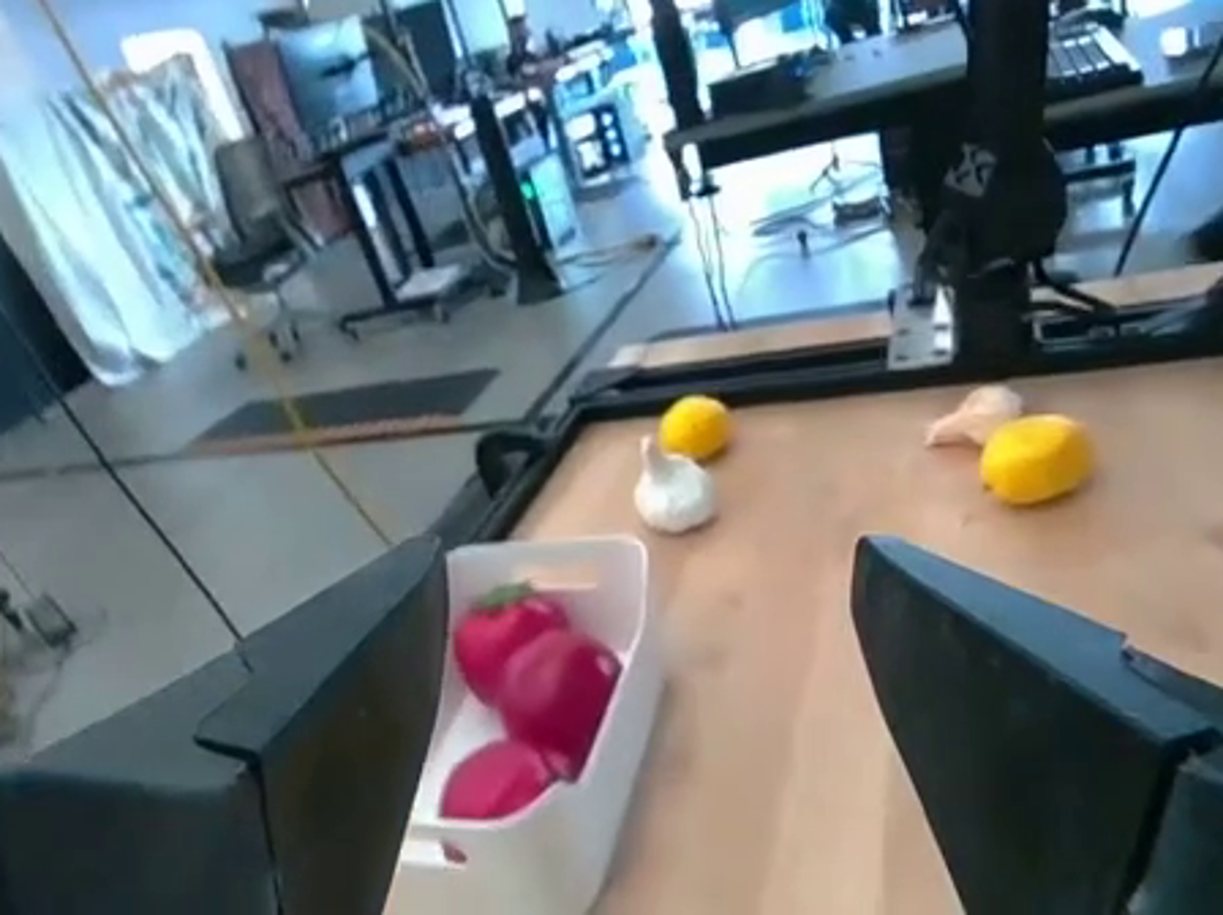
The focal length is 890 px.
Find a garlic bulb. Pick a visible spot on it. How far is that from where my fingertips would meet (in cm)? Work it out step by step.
Where the fingertips would meet: at (663, 587), depth ~ 11.0 cm
Garlic bulb: at (674, 488), depth ~ 62.8 cm
Ahead = object depth - fingertip depth = 62.8 - 11.0 = 51.8 cm
Right of the fingertips ~ 5.5 cm
Down from the fingertips ~ 2.0 cm
Distance = sqrt(ahead**2 + right**2 + down**2) = sqrt(51.8**2 + 5.5**2 + 2.0**2) = 52.1 cm
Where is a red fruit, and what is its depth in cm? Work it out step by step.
Location: (510, 616)
Opposite edges: (463, 675), (538, 595)
Apparent size = sqrt((538 - 463)**2 + (675 - 595)**2) = 110 px
Actual size ~ 6.0 cm
Depth = focal length * actual size / apparent size = 890 * 6.0 / 110 = 48.5 cm
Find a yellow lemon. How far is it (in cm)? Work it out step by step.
Location: (1039, 456)
Opposite edges: (1025, 417), (1046, 499)
Apparent size = sqrt((1046 - 1025)**2 + (499 - 417)**2) = 85 px
Actual size ~ 5.1 cm
Depth = focal length * actual size / apparent size = 890 * 5.1 / 85 = 53.4 cm
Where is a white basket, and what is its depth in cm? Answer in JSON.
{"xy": [529, 872], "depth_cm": 36.0}
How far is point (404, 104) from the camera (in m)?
4.720
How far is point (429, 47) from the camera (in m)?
4.649
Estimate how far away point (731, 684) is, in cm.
48.9
